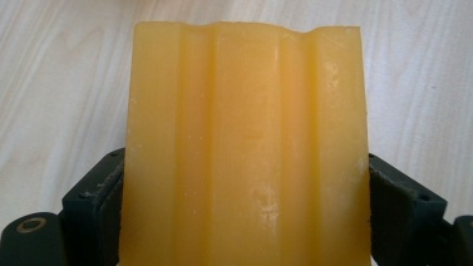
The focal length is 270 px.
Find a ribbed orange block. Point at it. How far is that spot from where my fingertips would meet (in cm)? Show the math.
Where the fingertips would meet: pixel (236, 163), depth ≈ 11.4 cm
Ribbed orange block: pixel (242, 164), depth ≈ 7.4 cm
Ahead = object depth − fingertip depth = 7.4 − 11.4 = -4.0 cm
Right of the fingertips ≈ -0.2 cm
Down from the fingertips ≈ -0.2 cm
Total distance = √(ahead² + right² + down²) = √((-4.0)² + (-0.2)² + (-0.2)²) = 4.0 cm
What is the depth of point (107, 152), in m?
0.148
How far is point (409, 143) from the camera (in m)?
0.139
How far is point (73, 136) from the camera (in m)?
0.150
